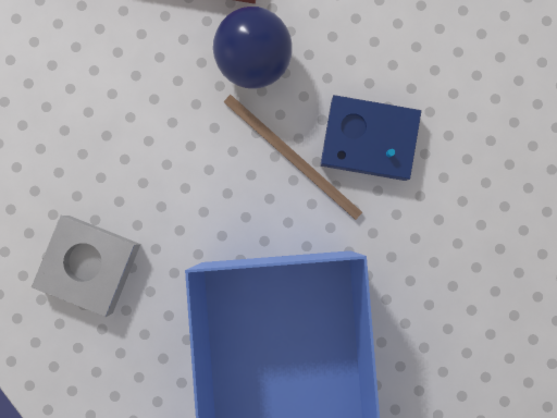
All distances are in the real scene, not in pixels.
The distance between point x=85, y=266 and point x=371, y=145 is 10in.
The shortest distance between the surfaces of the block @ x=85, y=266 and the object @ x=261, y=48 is 6in.
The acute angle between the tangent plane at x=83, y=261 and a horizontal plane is 0°.
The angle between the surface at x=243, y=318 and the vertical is 90°.
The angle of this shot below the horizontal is 88°.
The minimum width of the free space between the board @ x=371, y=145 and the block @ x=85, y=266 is 6in.
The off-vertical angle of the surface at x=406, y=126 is 90°.
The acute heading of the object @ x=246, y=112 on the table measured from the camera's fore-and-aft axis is 48°.
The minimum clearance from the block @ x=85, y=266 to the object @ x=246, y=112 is 5in.
